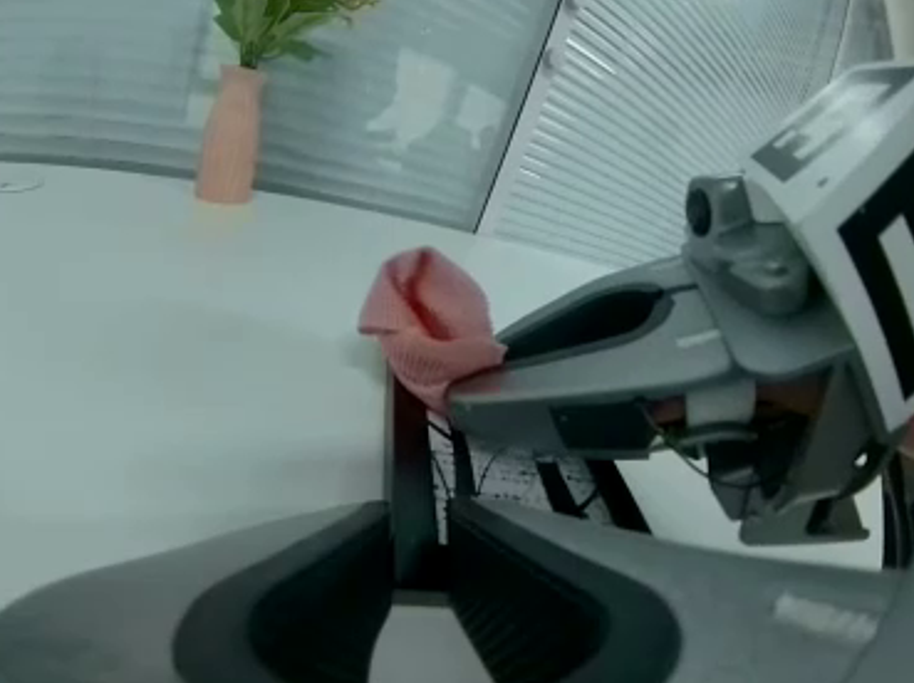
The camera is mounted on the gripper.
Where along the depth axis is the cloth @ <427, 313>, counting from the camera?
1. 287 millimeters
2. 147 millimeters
2
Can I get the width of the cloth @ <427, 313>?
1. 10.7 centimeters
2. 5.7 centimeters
2
